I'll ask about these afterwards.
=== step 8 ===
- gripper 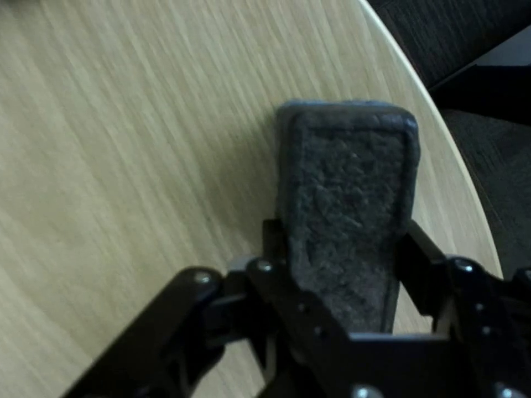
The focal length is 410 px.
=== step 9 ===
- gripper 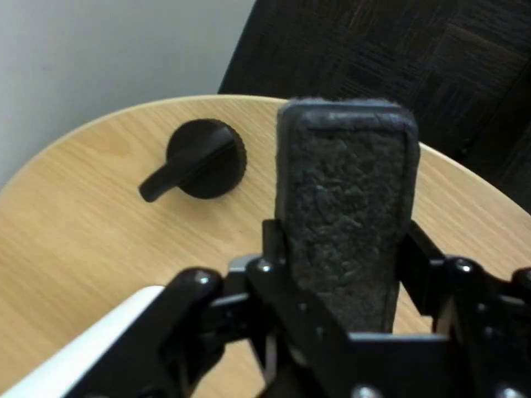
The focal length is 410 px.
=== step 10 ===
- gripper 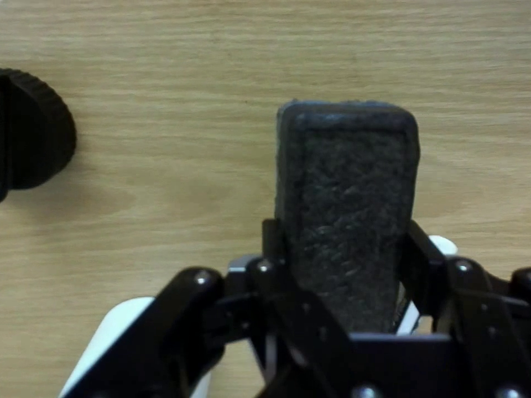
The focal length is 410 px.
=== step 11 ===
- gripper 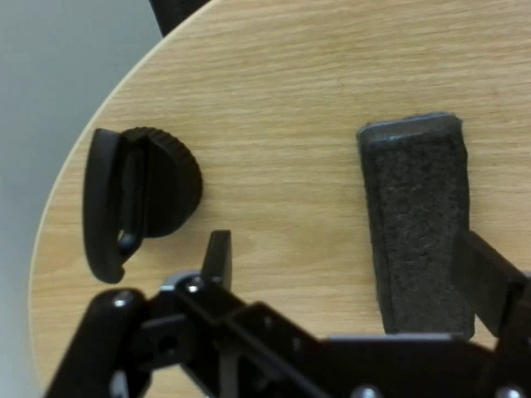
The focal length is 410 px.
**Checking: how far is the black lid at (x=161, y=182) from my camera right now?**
23.4 cm.

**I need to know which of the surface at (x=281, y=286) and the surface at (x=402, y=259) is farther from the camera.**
The surface at (x=281, y=286).

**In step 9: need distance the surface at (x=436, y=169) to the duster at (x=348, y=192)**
20.0 cm.

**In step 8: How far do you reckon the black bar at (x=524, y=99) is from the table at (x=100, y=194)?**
63.8 cm.

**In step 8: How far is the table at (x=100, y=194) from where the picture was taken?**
17.2 cm.

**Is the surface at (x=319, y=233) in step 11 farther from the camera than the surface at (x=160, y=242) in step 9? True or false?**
False.

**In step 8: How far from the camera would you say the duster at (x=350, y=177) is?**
14.4 cm.

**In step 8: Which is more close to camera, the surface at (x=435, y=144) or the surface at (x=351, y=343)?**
The surface at (x=351, y=343).

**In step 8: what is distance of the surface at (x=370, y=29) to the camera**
15.7 cm.

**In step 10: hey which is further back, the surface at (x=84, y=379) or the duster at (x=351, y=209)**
The duster at (x=351, y=209).

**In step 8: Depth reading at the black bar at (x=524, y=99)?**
59.9 cm.

